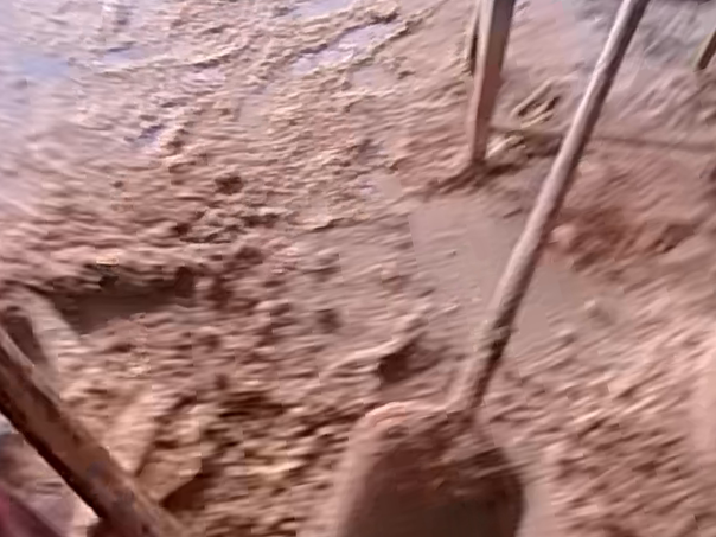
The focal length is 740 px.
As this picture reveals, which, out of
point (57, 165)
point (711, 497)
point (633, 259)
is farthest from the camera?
point (57, 165)

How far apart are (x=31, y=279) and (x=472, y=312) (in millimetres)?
868

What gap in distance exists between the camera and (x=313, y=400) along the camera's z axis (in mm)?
1358

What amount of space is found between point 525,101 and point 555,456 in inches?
31.14

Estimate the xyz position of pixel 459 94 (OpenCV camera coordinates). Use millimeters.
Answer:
(239, -410, 1688)

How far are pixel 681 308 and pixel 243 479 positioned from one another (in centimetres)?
83.0

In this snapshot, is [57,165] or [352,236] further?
[57,165]

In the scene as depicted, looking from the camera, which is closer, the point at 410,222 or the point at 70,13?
the point at 410,222

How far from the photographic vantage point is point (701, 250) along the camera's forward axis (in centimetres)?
141.8

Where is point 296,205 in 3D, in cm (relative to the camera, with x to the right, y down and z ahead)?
(-12.7, -13.5, 155.8)

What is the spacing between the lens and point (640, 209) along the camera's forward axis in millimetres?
1520

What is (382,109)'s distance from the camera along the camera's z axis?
1.671m

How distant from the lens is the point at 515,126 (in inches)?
63.75

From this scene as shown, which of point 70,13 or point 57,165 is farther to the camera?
point 70,13

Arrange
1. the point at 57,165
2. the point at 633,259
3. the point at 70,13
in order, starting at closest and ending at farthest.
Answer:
the point at 633,259 < the point at 57,165 < the point at 70,13

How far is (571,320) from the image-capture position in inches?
55.45

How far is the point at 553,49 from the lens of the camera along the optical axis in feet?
5.846

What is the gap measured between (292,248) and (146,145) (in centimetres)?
46.8

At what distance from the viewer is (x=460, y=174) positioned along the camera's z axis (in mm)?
1563

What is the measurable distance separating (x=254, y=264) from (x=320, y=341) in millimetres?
212

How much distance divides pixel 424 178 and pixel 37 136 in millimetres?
929

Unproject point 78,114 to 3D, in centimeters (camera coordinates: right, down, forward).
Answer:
(-66.3, -37.0, 176.1)

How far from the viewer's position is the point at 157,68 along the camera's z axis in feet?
6.017
